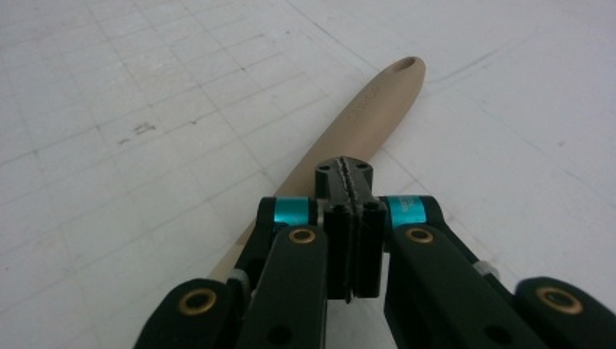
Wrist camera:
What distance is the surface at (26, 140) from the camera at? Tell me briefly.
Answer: Somewhere near 12.8 cm.
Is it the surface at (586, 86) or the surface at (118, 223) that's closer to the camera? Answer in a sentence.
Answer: The surface at (118, 223) is closest.
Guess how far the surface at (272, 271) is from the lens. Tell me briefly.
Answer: Looks like 5.6 cm.
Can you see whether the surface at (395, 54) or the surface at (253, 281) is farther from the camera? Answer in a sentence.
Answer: The surface at (395, 54) is the farther one.
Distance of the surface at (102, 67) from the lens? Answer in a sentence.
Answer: It's 15.5 cm away.
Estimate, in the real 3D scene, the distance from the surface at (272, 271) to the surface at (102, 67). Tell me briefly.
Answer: About 15.4 cm, straight-line.
